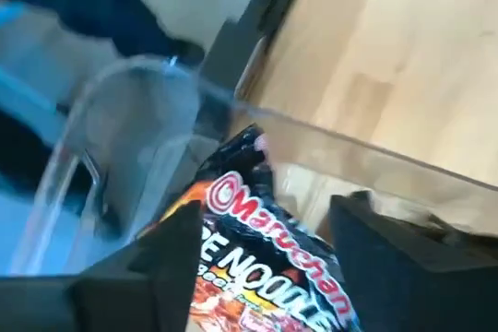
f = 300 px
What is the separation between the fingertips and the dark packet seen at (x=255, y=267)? 5 centimeters
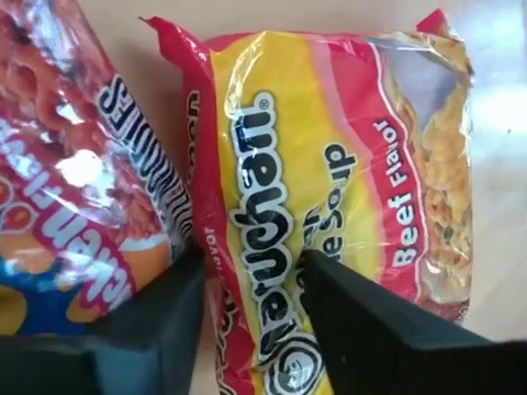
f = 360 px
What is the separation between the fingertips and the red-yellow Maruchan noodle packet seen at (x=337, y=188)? 4 centimeters
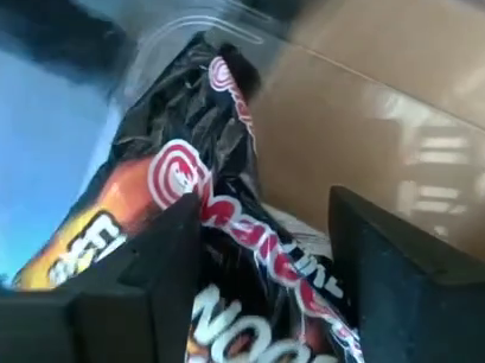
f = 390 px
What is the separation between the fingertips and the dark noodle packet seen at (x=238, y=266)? 2 centimeters
